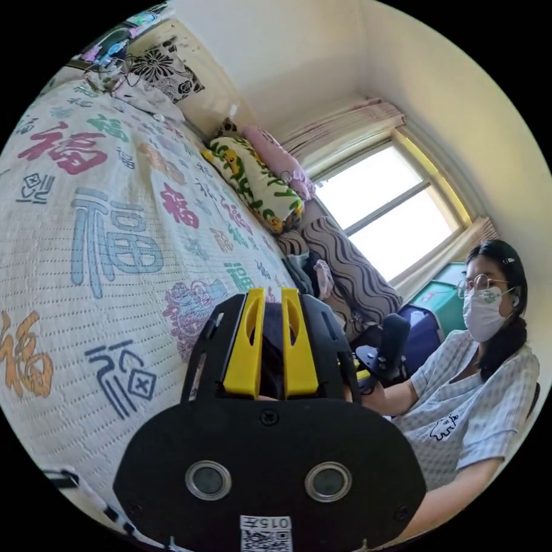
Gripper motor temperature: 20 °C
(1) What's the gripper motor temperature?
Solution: The gripper motor temperature is 20 °C.
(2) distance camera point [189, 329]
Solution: 22.3 cm
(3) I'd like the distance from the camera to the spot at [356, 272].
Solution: 146.2 cm
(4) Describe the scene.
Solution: A bed with a white cover printed with colorful Chinese characters fills the left side of a room, with patterned pillows or bedding near a bright window. On the right sits a person wearing glasses, a face mask and a light checked top. A black gripper with yellow fingers is in the foreground.
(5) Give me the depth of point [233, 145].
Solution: 118.4 cm
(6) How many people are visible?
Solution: One person
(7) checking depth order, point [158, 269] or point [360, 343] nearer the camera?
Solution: Point [158, 269]
